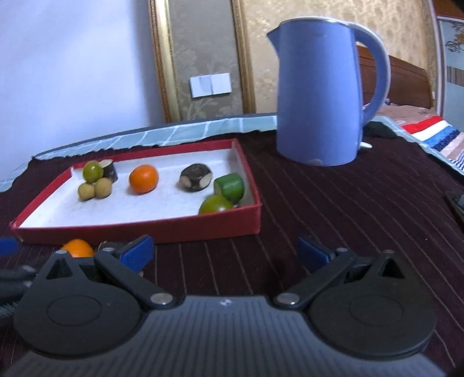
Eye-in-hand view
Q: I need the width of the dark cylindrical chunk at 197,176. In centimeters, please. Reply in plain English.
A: The dark cylindrical chunk at 197,176 measures 4.0 cm across.
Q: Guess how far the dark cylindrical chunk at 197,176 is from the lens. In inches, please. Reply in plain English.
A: The range from the camera to the dark cylindrical chunk at 197,176 is 10.4 in.
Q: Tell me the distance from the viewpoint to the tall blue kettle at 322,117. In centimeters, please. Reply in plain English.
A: The range from the camera to the tall blue kettle at 322,117 is 28.0 cm.
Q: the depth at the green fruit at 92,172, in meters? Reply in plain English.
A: The depth of the green fruit at 92,172 is 0.275 m.
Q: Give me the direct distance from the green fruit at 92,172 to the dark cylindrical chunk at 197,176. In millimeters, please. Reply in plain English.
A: The green fruit at 92,172 and the dark cylindrical chunk at 197,176 are 160 mm apart.
